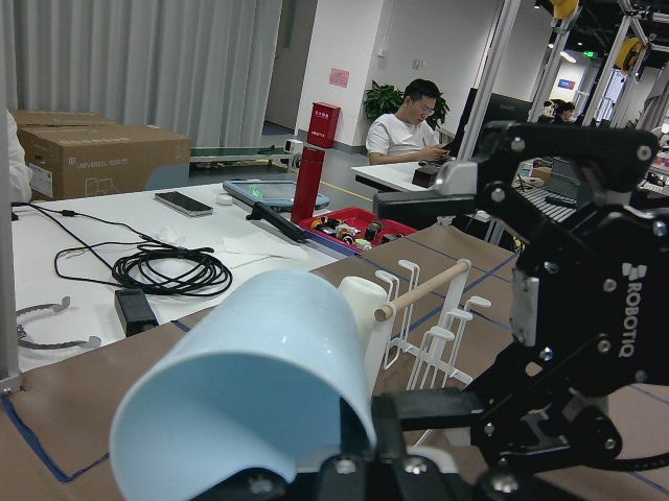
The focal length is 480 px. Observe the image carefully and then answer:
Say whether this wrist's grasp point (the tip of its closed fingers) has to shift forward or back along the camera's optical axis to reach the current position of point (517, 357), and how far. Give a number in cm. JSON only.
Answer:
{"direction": "forward", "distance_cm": 4.7}

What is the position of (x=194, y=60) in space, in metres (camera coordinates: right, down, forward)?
(-1.167, -1.584, 3.979)

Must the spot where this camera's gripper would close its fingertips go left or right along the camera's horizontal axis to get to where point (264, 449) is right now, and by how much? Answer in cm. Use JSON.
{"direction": "left", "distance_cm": 3.8}

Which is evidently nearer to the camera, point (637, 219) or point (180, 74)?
point (637, 219)

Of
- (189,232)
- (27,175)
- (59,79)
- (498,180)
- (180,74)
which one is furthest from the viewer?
(180,74)

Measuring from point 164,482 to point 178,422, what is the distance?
1.8 centimetres

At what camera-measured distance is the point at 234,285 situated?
99.6 cm

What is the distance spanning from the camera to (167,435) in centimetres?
15.5

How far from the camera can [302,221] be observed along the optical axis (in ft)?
4.446

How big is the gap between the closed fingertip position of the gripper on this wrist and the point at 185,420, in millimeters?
63

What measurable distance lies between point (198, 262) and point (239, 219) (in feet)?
1.065

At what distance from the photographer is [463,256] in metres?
1.224

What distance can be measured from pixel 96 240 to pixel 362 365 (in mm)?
1032

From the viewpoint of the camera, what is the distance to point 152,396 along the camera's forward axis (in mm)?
151

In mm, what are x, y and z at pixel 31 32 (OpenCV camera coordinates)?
(-1898, -1369, 2997)

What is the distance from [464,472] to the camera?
489mm

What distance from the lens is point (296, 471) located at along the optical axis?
0.397 ft

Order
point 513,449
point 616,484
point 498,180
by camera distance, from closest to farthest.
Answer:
1. point 498,180
2. point 513,449
3. point 616,484

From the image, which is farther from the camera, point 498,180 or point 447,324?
point 447,324

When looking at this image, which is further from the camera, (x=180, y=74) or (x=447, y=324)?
(x=180, y=74)

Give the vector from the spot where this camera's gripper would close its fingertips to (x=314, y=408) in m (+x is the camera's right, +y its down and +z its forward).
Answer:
(-0.021, 0.003, 0.027)

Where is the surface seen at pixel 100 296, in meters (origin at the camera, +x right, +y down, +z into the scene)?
(-0.418, 0.079, 0.857)

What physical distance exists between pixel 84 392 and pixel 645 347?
21.41 inches

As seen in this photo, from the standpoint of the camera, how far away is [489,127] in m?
0.176

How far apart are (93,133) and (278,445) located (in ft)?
10.455

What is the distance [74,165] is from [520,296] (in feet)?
9.426

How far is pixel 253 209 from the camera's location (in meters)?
1.379
